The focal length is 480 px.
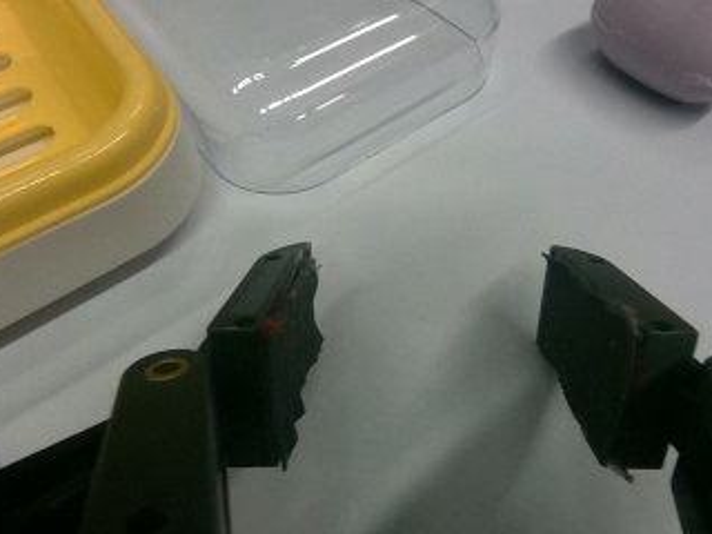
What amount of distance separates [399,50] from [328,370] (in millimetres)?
108

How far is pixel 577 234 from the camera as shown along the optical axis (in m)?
0.120

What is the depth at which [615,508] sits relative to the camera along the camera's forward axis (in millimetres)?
89

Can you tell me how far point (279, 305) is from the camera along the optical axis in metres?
0.075

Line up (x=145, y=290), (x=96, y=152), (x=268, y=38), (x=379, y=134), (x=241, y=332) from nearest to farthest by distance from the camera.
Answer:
(x=241, y=332), (x=96, y=152), (x=145, y=290), (x=379, y=134), (x=268, y=38)

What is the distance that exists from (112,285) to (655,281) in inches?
5.14

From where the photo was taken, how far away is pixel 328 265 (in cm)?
11.8

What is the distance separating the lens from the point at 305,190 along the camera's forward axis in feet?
0.425

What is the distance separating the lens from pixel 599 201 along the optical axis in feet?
0.411

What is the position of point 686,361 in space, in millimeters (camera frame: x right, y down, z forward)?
(46, 13, 63)

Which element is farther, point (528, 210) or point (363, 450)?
point (528, 210)

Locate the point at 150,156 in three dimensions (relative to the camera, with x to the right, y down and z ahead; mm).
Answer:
(-39, -21, 95)

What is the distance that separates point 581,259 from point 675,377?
2.7cm

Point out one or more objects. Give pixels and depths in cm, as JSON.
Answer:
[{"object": "yellow soap dish", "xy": [3, 143], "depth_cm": 12.8}]

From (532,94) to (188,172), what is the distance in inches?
4.11

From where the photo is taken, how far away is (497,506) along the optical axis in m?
0.091

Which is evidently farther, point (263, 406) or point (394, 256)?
point (394, 256)

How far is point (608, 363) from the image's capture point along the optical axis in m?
0.070
